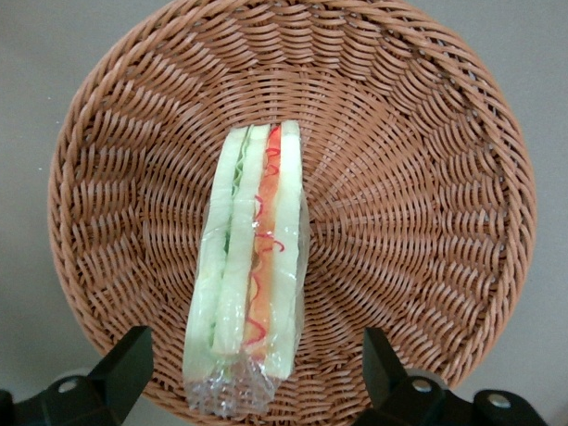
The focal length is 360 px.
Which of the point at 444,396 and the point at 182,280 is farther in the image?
the point at 182,280

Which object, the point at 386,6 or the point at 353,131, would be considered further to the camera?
the point at 353,131

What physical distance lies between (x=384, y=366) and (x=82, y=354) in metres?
0.286

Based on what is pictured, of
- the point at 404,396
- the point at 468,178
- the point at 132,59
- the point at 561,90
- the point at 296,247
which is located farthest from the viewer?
the point at 561,90

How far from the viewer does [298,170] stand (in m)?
0.197

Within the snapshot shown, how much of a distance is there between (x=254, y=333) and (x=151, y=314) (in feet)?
0.455

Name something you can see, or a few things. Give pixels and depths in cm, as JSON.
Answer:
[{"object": "sandwich", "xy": [252, 273], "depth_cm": 16.9}]

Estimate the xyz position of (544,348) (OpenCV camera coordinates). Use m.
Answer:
(0.207, 0.108, 0.281)

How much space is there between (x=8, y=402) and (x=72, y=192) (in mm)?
146

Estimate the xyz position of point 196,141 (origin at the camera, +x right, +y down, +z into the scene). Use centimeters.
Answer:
(-6.0, -4.9, 24.8)

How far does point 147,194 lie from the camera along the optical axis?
0.258m

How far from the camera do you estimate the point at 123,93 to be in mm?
213

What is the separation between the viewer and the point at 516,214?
0.200m

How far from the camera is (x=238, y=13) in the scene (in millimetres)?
198

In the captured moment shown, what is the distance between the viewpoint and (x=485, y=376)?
288 mm

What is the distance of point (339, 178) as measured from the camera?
250 millimetres

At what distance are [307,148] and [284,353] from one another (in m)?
0.140

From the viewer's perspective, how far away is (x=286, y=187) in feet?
0.626
